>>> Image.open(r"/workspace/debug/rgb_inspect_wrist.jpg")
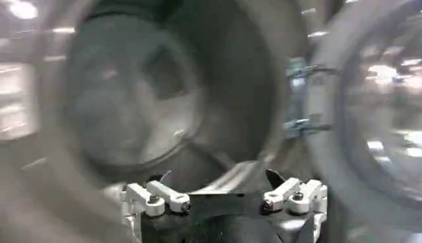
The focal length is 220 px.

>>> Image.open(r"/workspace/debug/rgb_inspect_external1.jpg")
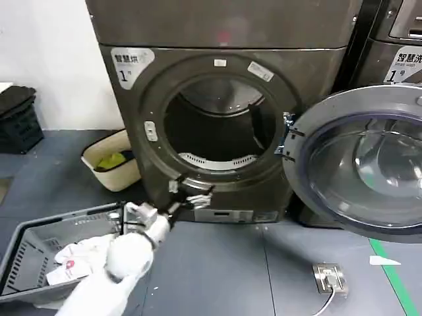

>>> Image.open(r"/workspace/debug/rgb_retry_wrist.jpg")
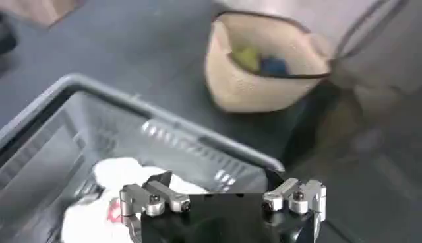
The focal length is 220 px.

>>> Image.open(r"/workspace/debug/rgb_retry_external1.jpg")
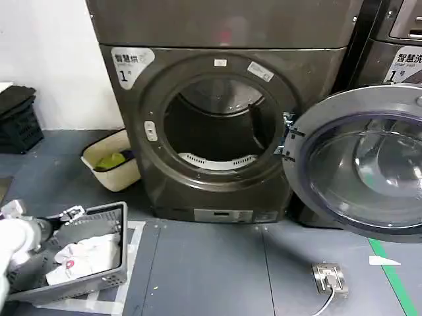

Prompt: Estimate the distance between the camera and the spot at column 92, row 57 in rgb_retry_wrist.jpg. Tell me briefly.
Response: Roughly 79.4 centimetres.

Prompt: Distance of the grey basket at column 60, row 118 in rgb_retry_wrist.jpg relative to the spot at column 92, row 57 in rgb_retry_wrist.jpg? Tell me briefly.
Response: Around 45.3 centimetres, point to point.

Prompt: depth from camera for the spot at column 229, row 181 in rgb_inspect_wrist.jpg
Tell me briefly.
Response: I'd say 46.8 centimetres.

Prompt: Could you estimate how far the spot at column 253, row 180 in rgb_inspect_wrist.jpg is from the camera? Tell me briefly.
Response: It's about 46.4 centimetres away.

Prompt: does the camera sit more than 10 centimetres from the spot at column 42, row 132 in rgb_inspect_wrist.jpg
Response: Yes.

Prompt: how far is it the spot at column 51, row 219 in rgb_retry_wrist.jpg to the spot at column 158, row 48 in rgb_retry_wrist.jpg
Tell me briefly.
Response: 71.3 centimetres

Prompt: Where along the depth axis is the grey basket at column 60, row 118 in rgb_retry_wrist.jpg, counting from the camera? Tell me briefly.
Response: Roughly 42.9 centimetres from the viewpoint.

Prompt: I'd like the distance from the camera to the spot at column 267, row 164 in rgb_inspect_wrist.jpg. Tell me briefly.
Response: That's 47.6 centimetres.

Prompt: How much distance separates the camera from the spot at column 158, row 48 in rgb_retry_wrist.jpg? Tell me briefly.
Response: It's roughly 92.9 centimetres from the lens.

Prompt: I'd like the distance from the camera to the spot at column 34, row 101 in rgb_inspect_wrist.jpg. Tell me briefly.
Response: 27.1 centimetres from the camera.

